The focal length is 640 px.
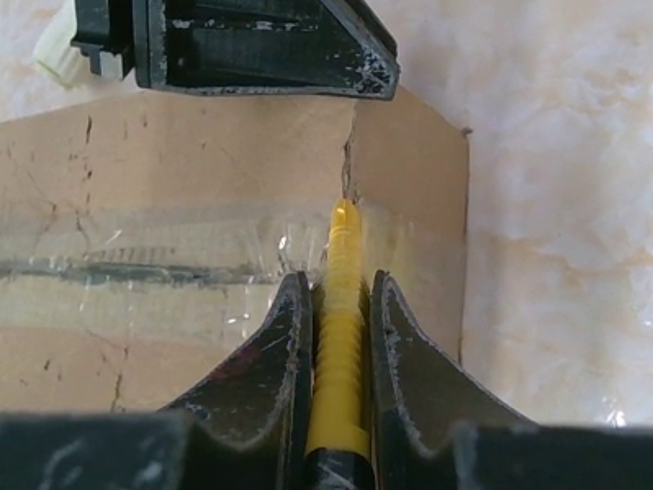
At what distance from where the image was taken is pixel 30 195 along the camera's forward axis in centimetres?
33.5

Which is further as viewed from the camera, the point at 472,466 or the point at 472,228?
the point at 472,228

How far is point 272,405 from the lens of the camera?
8.2 cm

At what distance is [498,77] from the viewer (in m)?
0.306

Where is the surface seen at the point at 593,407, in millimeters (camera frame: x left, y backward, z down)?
(-110, -262, 67)

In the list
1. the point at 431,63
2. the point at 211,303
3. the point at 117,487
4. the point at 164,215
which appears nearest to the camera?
the point at 117,487

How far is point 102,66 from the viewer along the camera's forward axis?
0.195 metres

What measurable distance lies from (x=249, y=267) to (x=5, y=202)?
174 mm

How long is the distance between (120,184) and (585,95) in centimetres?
21.6

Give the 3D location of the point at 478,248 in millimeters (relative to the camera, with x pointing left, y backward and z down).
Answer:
(-72, -300, 1)

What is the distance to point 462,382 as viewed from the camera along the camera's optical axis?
0.290 feet

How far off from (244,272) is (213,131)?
62mm

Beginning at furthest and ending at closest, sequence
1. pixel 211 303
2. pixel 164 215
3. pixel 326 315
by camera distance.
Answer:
pixel 164 215 → pixel 211 303 → pixel 326 315

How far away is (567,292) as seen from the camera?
0.274 metres

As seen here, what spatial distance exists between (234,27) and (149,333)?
0.134 m

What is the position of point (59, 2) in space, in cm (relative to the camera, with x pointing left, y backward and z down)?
(22.9, -55.1, -20.9)

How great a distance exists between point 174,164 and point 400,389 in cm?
21.4

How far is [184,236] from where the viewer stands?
0.885 ft

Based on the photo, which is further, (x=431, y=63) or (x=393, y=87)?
(x=431, y=63)

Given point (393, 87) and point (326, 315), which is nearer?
point (326, 315)

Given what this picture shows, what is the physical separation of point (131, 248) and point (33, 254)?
7.1 cm

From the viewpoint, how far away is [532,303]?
0.282 meters

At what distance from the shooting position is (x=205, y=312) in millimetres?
257
